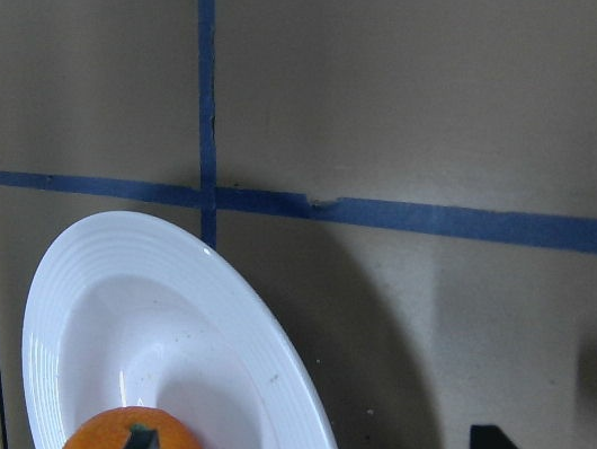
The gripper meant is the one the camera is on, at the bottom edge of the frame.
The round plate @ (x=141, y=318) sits 129 millimetres from the gripper's fingertips.
